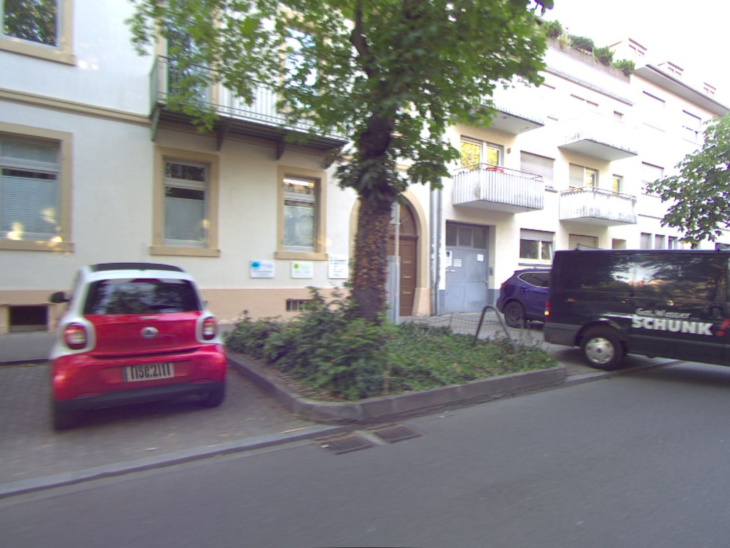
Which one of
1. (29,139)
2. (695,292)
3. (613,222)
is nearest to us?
(695,292)

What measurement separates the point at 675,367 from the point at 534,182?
8.55m

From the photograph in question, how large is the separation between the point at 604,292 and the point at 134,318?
6.98 meters

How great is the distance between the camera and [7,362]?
21.7 ft

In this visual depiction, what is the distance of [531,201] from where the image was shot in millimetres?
14882

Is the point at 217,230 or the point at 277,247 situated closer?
the point at 217,230

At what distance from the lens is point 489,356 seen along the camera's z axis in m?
6.92

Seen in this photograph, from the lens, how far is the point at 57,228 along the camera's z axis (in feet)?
29.2

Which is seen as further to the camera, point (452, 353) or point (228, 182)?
point (228, 182)

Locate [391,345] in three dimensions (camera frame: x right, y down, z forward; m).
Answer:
(0.46, 1.21, 7.91)

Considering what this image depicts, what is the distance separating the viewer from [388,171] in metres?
5.54

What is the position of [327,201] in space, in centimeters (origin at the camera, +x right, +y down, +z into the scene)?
(-101, -187, 1213)

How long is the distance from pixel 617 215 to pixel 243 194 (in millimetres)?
14877

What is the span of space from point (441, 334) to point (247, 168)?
6086mm

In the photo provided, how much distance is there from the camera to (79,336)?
4299mm

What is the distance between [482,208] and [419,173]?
9.60 m

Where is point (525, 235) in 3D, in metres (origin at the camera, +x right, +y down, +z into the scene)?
(6.07, -1.39, 16.88)

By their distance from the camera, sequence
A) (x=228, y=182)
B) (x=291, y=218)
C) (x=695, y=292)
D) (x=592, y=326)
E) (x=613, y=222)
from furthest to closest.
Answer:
(x=613, y=222) > (x=291, y=218) > (x=228, y=182) > (x=592, y=326) > (x=695, y=292)

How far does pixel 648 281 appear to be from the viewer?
280 inches

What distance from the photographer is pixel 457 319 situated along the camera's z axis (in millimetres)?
12314

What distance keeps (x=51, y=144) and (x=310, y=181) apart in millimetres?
5647

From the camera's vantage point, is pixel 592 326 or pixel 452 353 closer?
pixel 452 353

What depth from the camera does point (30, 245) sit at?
8.64 metres
